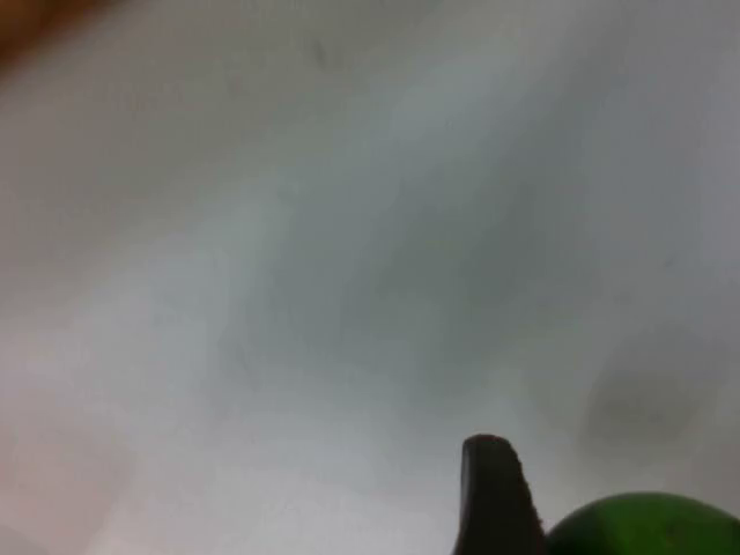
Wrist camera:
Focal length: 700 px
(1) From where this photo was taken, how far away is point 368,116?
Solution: 6.2 inches
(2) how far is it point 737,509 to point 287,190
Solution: 5.0 inches
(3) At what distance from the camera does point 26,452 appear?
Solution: 6.6 inches
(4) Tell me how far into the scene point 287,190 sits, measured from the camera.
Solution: 6.2 inches
